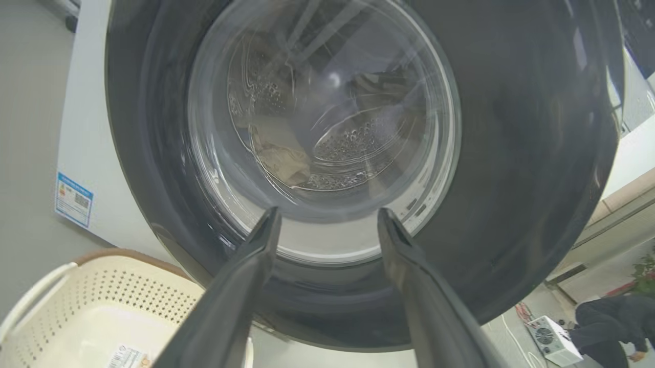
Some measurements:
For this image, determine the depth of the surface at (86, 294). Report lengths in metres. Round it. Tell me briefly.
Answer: About 0.38 metres from the camera.
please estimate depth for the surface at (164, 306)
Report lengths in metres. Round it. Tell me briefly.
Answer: Estimated at 0.44 metres.
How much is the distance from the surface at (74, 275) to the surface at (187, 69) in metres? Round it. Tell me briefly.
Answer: roughly 0.33 metres
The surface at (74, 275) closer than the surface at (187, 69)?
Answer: No.
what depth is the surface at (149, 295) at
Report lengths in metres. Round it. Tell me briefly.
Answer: 0.42 metres or so.
